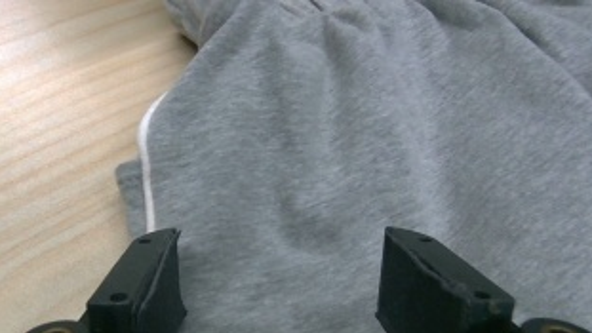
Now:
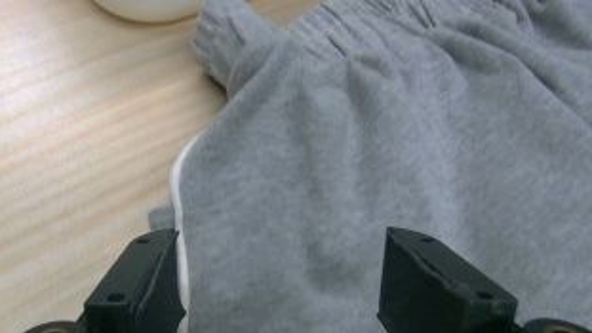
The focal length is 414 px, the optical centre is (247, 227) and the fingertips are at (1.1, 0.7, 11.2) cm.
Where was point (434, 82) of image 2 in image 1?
[415, 40]
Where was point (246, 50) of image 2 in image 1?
[216, 1]
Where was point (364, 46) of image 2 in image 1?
[343, 3]
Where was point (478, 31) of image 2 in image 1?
out of view
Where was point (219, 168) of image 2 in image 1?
[188, 121]
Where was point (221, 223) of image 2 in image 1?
[190, 176]
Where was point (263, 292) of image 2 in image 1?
[233, 246]
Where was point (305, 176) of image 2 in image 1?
[278, 128]
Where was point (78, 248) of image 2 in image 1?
[45, 207]
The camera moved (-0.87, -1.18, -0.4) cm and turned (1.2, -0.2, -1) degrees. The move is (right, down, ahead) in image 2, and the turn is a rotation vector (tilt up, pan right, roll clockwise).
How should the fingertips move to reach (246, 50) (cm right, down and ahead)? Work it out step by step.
In image 1: (216, 1)
Lens distortion: small
Corrected for the turn = (216, 1) rotated by (-1.2, 0.2, 1) degrees = (222, 12)
Shift in y = 12 - 50 = -38 px
Pixels from centre = 12 - 227 = -215 px
Depth = (focal length · move down - pixels from centre · move ahead) / shift = (414 · (-1.18) - (-215) · (-0.4)) / (-38) = (-488.52 - 86) / (-38) = -574.52 / (-38) = 15.1 cm
Right of the camera = (x - centre x) · depth / focal length = (246 - 247) · 15.1 / 414 = 0.0 cm
Down from the camera = (y - centre y) · depth / focal length = (50 - 227) · 15.1 / 414 = -6.5 cm
From the fingertips = (right, down, depth) - fingertips = (0.0, -6.5, 15.1) - (1.1, 0.7, 11.2) = (-1.1, -7.2, 3.9) cm
Would the fingertips close on that exact spot? no
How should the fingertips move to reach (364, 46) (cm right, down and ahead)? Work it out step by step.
In image 1: (343, 3)
Lens distortion: small
Corrected for the turn = (343, 3) rotated by (-1.2, 0.2, 1) degrees = (347, 16)
Shift in y = 16 - 46 = -30 px
Pixels from centre = 16 - 227 = -211 px
Depth = (focal length · move down - pixels from centre · move ahead) / shift = (414 · (-1.18) - (-211) · (-0.4)) / (-30) = (-488.52 - 84.4) / (-30) = -572.92 / (-30) = 19.1 cm
Right of the camera = (x - centre x) · depth / focal length = (364 - 247) · 19.1 / 414 = 5.4 cm
Down from the camera = (y - centre y) · depth / focal length = (46 - 227) · 19.1 / 414 = -8.4 cm
From the fingertips = (right, down, depth) - fingertips = (5.4, -8.4, 19.1) - (1.1, 0.7, 11.2) = (4.3, -9.1, 7.9) cm
Would the fingertips close on that exact spot? no
